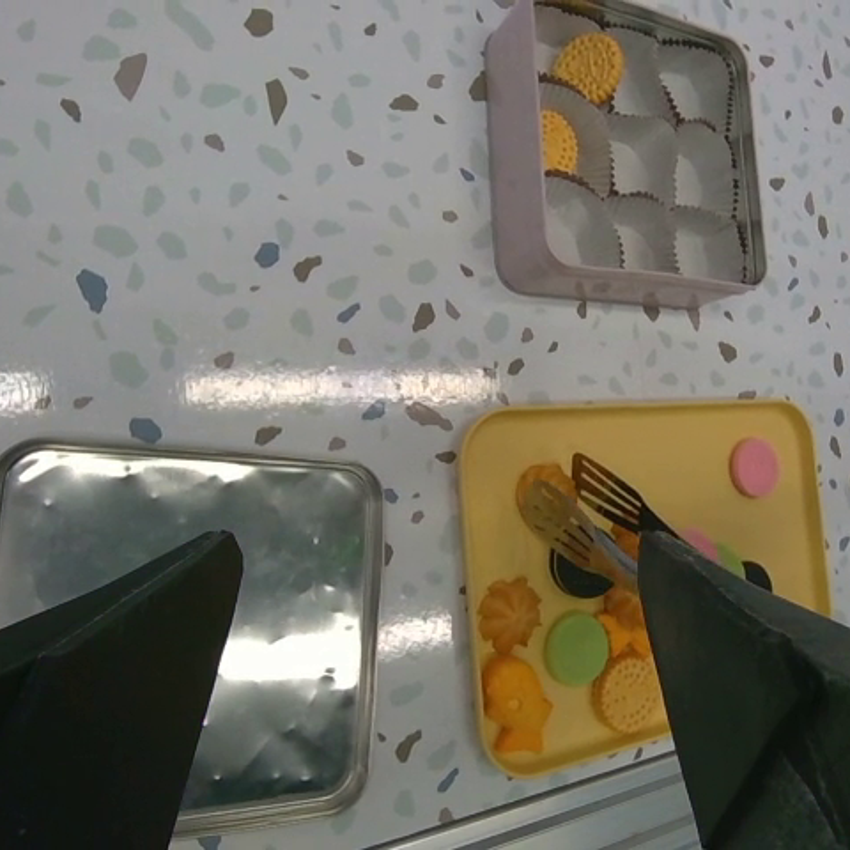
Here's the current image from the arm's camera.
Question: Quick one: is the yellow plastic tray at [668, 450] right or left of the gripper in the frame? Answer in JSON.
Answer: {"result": "right"}

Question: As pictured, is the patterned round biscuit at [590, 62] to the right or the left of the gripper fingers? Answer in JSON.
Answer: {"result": "right"}

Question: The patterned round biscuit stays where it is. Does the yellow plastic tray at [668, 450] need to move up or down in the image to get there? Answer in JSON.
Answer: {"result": "up"}

